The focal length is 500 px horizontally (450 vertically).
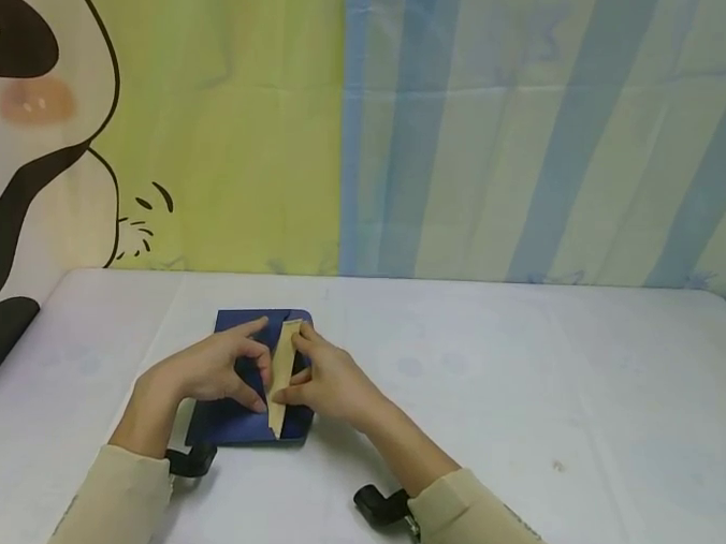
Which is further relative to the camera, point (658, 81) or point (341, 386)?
point (658, 81)

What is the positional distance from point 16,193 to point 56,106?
14.1 cm

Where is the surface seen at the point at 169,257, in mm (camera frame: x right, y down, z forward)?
(-313, -25, 779)

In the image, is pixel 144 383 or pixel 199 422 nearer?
pixel 144 383

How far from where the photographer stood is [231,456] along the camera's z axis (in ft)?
1.80

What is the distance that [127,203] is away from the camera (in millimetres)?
703

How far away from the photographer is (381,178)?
684mm

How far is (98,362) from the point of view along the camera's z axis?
0.62 meters

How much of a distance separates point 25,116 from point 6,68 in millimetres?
69

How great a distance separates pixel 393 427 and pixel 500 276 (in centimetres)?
40.6

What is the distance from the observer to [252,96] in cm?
59.7

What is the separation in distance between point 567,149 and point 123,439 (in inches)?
24.51

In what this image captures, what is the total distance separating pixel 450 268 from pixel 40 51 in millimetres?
652

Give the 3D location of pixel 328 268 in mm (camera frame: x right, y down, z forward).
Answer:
(-56, -6, 799)

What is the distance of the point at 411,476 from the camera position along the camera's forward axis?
0.48 metres

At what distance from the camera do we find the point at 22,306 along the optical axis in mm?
630

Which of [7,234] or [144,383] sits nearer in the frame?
[144,383]

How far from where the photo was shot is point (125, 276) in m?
0.77

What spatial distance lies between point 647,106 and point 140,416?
2.194ft

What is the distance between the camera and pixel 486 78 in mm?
600

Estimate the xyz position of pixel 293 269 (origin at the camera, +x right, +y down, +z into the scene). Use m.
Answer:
(-0.111, -0.003, 0.801)

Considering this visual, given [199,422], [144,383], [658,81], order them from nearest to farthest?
1. [144,383]
2. [199,422]
3. [658,81]

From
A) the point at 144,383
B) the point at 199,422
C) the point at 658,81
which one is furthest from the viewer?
the point at 658,81
